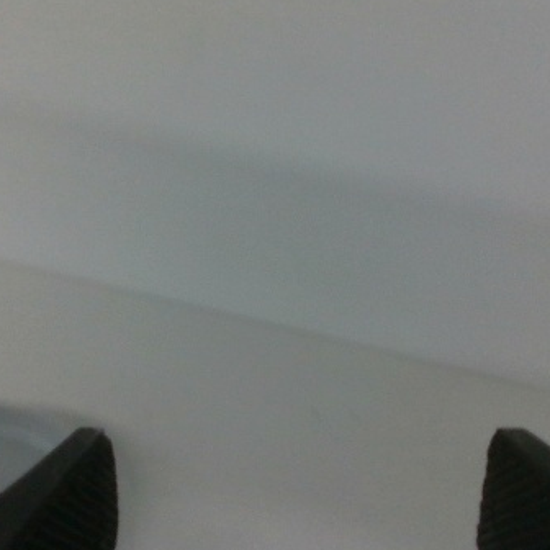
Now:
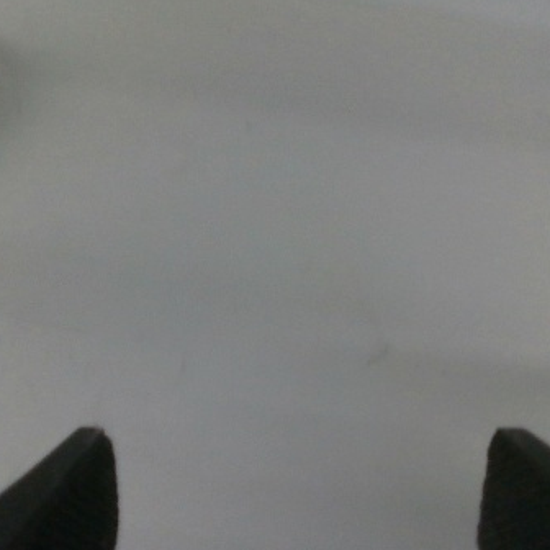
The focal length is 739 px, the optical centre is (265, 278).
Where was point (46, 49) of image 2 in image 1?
[156, 443]
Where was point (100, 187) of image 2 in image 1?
out of view
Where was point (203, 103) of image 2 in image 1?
[282, 528]
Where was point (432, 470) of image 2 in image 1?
out of view
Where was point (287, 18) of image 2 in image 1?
[367, 395]
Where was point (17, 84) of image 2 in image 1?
[128, 492]
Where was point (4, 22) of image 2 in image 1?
[124, 403]
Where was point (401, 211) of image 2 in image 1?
out of view
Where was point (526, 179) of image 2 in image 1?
out of view
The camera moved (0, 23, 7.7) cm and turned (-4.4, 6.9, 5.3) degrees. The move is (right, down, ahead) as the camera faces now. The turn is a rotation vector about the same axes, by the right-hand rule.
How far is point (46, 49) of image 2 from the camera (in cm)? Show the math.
In image 1: (156, 443)
Lens distortion: small
Corrected for the turn = (156, 443) rotated by (4.4, -6.9, -5.3) degrees = (79, 401)
Shift in y = 401 - 49 = 352 px
Pixels from centre = 401 - 278 = 123 px
Depth = (focal length * move down - pixels from centre * move ahead) / shift = (739 * 23 - 123 * 7.7) / 352 = (16997 - 947.1) / 352 = 16049.9 / 352 = 45.6 cm
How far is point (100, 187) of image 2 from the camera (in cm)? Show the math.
In image 1: out of view, so can't triangulate
Depth by eye ≈ 36.4 cm
